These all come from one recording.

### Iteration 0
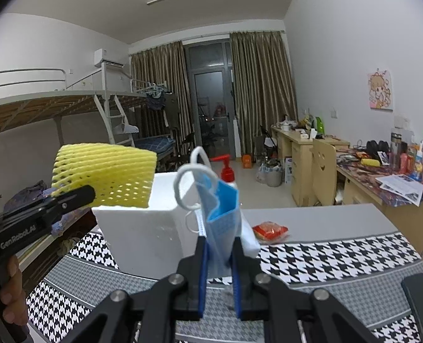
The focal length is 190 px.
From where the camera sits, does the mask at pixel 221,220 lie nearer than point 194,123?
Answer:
Yep
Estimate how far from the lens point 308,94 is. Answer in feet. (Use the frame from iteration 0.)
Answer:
I'd say 8.7 feet.

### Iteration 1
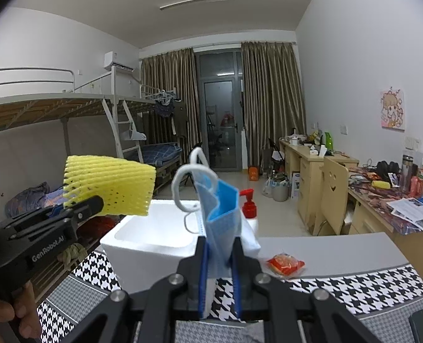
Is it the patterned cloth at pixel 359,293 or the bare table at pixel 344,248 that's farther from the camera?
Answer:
The bare table sits farther back.
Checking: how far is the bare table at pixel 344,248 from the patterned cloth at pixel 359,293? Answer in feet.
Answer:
That's roughly 0.5 feet.
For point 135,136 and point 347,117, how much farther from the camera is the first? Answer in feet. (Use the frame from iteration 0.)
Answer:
Around 7.9 feet deeper.
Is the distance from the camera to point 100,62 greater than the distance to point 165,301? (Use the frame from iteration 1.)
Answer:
Yep
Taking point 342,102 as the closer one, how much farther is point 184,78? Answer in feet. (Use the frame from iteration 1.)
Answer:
Close to 6.1 feet.
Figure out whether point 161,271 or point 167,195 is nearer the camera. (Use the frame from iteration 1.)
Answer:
Point 161,271 is closer.
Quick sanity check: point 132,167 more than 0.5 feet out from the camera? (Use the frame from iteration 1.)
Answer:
Yep
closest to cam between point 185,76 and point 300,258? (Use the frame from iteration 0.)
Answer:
Point 300,258 is nearer.
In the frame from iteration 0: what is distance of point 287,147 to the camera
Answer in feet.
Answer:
Close to 8.2 feet.
